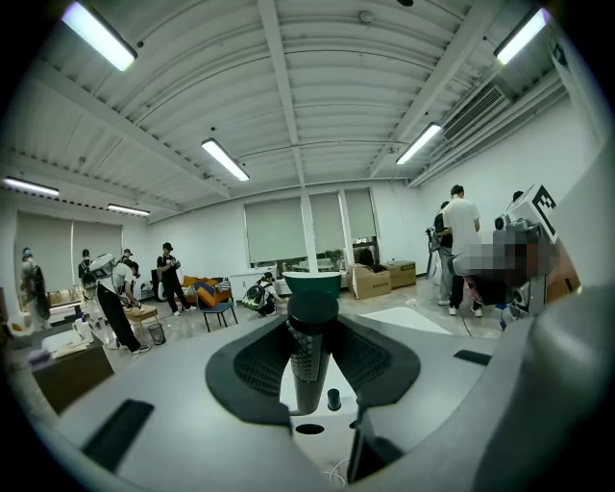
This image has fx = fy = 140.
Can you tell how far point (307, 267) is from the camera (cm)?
359.7 cm.
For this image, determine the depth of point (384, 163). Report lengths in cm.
289.6 cm.
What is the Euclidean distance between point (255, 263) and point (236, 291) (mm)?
859 mm.
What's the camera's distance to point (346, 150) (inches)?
94.5 in.
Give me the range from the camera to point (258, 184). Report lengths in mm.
3287 mm.
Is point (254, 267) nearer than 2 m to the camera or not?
No.
